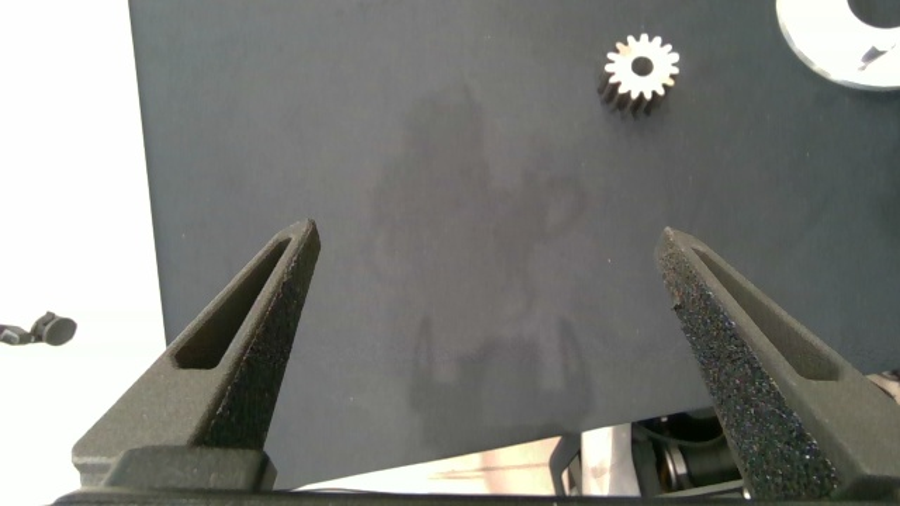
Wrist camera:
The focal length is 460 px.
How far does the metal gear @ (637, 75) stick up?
3 centimeters.
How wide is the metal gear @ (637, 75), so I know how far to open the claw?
5 centimeters.
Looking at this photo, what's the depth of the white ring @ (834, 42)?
34 centimeters.
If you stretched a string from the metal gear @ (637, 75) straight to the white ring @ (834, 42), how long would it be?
15 centimeters.
